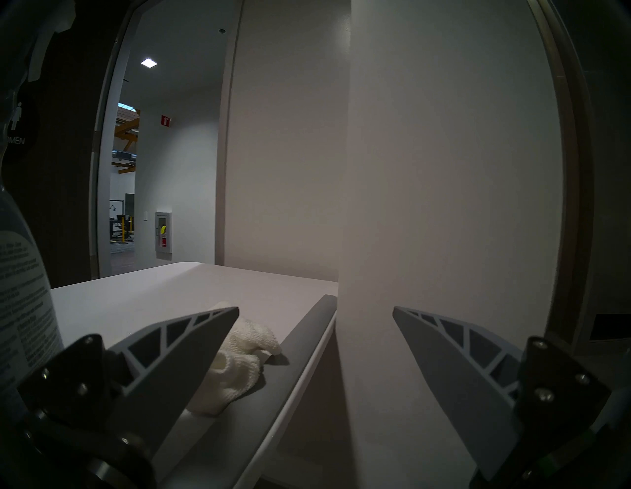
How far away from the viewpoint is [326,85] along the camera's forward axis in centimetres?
61.5

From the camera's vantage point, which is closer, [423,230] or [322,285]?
[423,230]

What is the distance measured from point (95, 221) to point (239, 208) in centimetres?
94.3

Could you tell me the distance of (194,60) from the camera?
2032 millimetres

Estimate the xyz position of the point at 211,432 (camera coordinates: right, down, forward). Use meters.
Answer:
(-0.066, 0.120, 0.135)

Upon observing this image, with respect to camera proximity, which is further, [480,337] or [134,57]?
[134,57]

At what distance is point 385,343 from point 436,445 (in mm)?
193

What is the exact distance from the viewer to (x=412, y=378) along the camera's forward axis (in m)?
0.323

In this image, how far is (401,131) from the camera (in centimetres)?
30.9

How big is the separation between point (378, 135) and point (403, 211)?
0.361 feet

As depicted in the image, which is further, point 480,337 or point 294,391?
point 294,391

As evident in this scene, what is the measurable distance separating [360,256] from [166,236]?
343.5 cm

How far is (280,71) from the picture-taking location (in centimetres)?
66.1

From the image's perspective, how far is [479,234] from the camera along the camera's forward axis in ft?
0.932

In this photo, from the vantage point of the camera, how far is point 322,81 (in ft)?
2.030

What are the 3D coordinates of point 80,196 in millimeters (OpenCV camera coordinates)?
(-1127, -236, 949)

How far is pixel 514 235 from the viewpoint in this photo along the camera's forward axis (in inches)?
10.58
